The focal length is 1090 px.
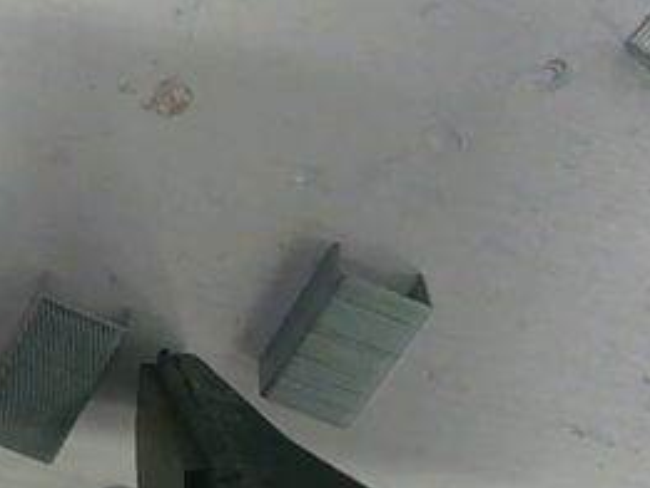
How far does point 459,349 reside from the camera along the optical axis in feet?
0.497

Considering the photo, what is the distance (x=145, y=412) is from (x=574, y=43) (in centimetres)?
6.7

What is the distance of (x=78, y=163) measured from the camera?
0.132 metres

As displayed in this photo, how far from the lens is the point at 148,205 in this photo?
0.445 feet

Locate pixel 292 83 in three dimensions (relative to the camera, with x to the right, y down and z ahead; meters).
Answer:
(-0.004, -0.019, 0.129)

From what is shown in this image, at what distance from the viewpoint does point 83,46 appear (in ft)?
0.407

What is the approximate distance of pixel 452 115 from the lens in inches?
5.26

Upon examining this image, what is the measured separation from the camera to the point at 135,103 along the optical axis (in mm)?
129

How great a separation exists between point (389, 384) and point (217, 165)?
41 mm

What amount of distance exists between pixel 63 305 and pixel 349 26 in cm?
5.1

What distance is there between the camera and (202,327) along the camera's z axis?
0.146 meters

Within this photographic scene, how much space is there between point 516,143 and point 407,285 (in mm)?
23

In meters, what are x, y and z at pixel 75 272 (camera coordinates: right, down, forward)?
(-0.033, 0.004, 0.140)

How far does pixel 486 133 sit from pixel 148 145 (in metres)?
0.040

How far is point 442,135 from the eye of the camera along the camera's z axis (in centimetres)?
13.5

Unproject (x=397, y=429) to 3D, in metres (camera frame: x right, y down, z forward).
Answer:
(0.009, 0.026, 0.157)

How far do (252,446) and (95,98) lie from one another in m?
0.048

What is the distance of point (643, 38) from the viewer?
0.427ft
